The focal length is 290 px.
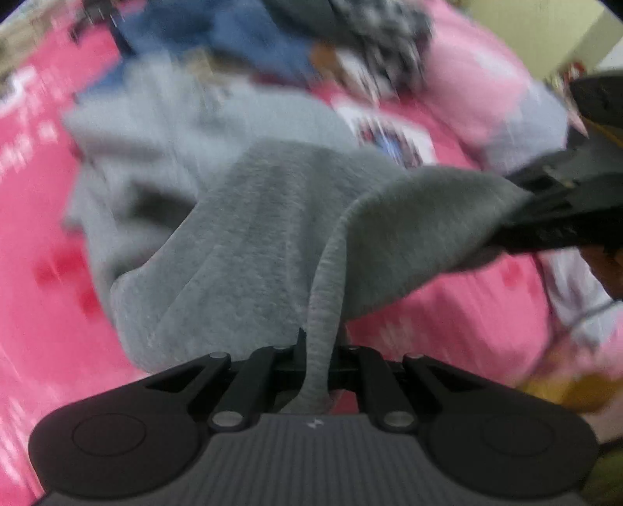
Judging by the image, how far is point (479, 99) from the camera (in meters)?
0.410

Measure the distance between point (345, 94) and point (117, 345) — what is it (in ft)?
1.509

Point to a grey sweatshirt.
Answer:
[273, 218]

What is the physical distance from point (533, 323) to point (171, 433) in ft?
1.598

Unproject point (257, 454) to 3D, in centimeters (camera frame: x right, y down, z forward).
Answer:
(-1.0, 3.7, 4.7)

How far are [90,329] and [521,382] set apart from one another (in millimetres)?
532

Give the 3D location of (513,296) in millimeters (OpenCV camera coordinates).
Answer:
(301, 46, 351)

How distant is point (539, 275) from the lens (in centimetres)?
38.3

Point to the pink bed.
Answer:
(35, 249)

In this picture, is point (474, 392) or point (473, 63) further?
point (473, 63)

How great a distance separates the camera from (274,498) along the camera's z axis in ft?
0.118

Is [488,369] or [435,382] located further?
[488,369]

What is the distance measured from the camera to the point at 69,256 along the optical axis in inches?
8.93

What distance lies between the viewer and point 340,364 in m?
0.095

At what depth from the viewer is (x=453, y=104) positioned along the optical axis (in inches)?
17.81

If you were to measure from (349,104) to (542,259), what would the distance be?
416 mm

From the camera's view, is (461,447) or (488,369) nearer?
(461,447)

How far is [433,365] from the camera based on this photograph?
8.4 cm

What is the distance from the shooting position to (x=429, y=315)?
0.993 feet
